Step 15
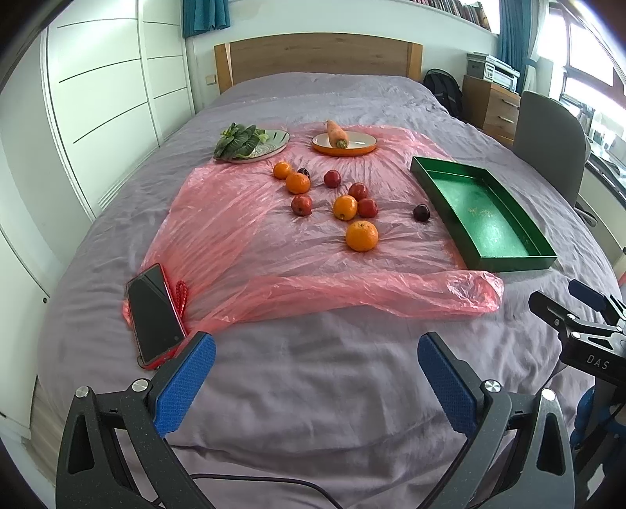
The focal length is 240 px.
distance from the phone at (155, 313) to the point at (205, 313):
79 millimetres.
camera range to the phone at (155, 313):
262 millimetres.
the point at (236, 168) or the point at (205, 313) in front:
The point at (205, 313).
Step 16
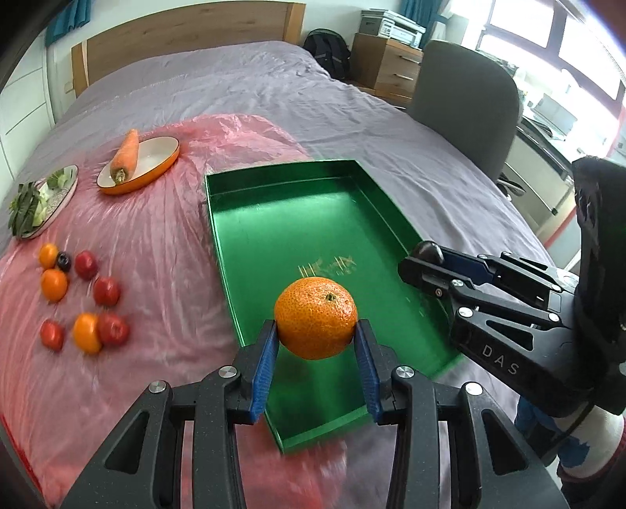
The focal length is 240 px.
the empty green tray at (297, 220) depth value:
285 millimetres.
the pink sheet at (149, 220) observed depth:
243 millimetres.
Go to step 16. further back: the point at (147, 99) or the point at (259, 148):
The point at (147, 99).
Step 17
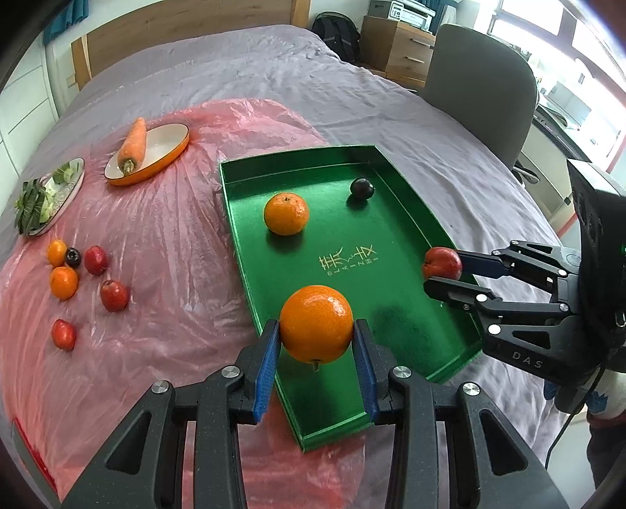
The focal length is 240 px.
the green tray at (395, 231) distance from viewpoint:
271 millimetres.
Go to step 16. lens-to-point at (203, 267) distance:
221 millimetres.
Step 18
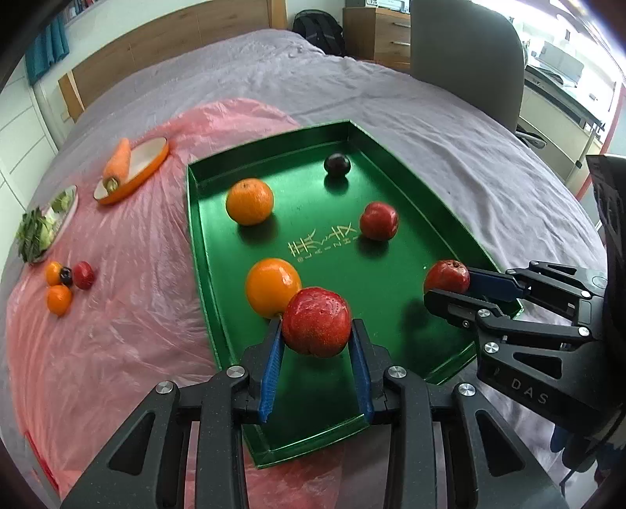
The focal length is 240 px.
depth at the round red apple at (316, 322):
99 millimetres.
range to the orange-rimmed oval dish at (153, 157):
313 millimetres.
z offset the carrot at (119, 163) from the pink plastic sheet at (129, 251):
71 millimetres.
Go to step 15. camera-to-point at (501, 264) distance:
270 millimetres.
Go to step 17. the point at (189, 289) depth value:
200 millimetres.
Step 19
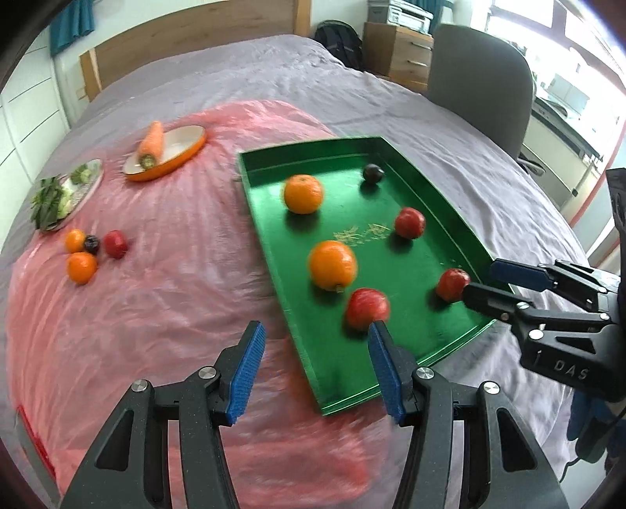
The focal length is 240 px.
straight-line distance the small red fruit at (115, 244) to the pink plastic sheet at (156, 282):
91 millimetres.
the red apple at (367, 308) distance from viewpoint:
174 millimetres.
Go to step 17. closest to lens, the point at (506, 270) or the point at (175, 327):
The point at (506, 270).
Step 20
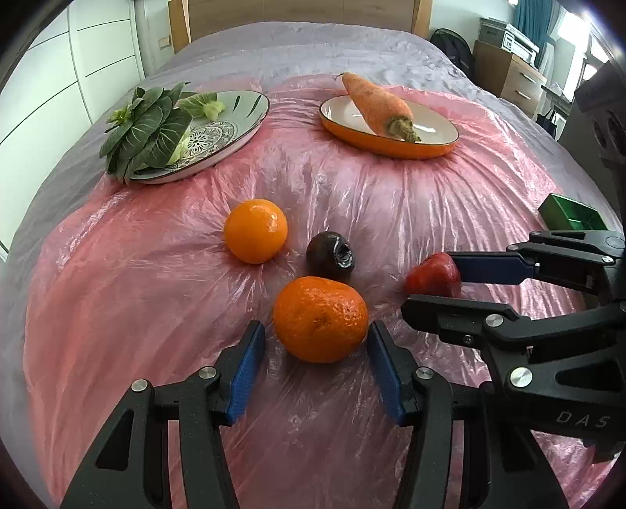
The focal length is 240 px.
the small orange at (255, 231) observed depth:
126 millimetres.
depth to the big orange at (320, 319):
95 millimetres.
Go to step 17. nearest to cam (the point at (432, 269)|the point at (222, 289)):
The point at (432, 269).
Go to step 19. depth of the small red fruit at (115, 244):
213 millimetres.
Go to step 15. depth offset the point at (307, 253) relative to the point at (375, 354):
90 millimetres.
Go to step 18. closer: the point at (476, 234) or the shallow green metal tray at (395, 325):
The shallow green metal tray at (395, 325).
